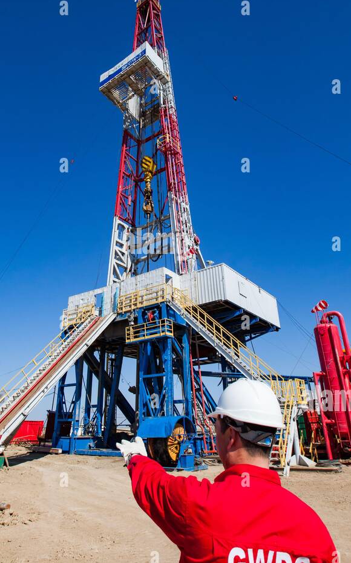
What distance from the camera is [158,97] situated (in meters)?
27.5

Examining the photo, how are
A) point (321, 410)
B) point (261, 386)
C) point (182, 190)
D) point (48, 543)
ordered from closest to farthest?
point (261, 386), point (48, 543), point (321, 410), point (182, 190)

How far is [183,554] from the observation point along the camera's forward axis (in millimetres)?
1605

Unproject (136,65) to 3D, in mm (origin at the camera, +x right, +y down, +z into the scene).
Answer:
(-2639, -14471, 25820)

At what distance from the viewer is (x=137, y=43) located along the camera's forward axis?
97.7 ft

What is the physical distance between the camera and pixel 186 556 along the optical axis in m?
1.62

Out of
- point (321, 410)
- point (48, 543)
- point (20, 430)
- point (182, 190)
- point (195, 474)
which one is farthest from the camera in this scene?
point (20, 430)

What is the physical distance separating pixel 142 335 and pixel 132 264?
6.99 metres

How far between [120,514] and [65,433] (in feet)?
45.8

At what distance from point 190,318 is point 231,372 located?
15.5 feet

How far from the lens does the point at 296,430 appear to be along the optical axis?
1421 cm

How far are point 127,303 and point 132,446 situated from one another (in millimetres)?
18066

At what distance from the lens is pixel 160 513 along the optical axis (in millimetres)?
1671

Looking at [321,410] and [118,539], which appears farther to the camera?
[321,410]

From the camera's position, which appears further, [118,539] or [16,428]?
[16,428]

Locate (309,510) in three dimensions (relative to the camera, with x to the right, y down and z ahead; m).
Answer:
(0.54, 0.93, 1.64)

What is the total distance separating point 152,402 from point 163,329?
3.41 metres

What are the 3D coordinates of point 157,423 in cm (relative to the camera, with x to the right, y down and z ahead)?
(-62, 460, 1281)

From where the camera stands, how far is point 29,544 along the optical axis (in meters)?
6.24

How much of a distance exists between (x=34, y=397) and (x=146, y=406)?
540 centimetres

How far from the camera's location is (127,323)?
69.0ft

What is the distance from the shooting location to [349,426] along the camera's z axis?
15.8 m
